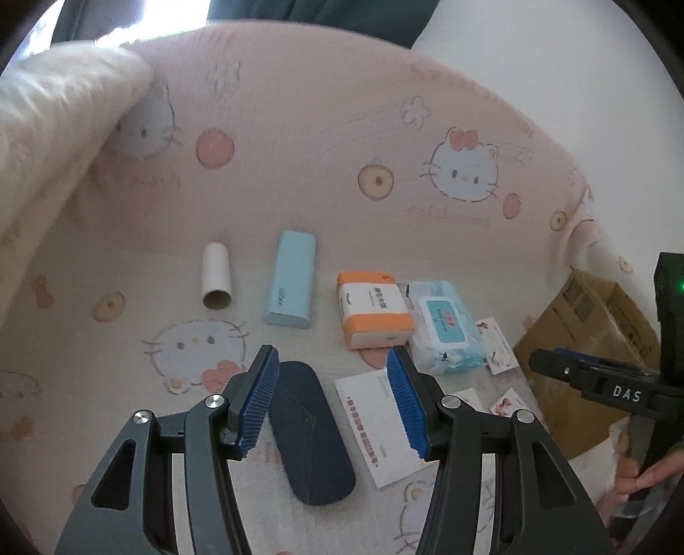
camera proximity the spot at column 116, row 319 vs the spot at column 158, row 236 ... the spot at column 116, row 319
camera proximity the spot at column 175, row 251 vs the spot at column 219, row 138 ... the spot at column 219, row 138
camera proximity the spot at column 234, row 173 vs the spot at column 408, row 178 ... the spot at column 234, row 173
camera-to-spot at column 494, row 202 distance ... 0.474 m
